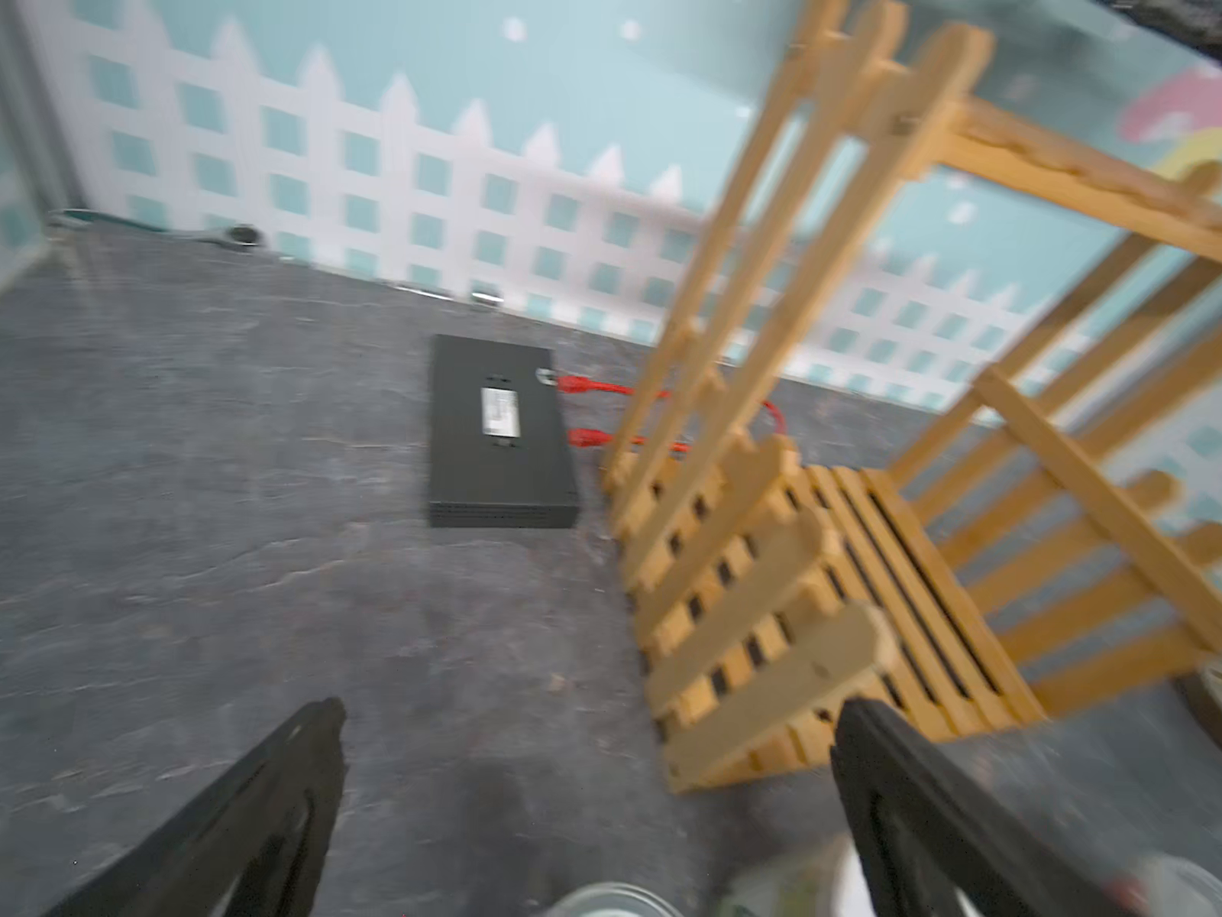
How wide does the hand have to open to take the black box, in millimeters? No need to be exact. Don't use digits.
Ninety-six millimetres.
